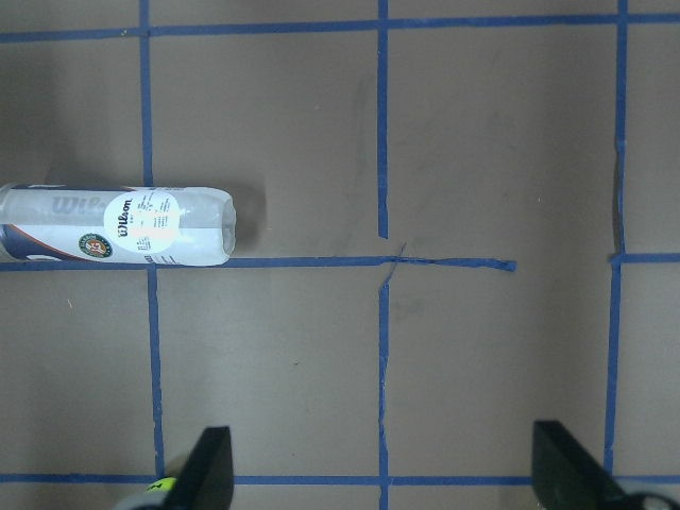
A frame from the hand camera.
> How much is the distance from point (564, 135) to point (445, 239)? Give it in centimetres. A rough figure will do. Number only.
16
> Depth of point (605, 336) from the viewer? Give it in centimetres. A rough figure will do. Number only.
51
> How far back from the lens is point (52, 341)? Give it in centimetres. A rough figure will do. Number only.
53
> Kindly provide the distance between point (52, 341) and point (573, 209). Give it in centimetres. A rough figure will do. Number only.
57
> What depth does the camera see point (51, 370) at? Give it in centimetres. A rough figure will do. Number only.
53
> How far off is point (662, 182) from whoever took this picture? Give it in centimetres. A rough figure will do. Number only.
50
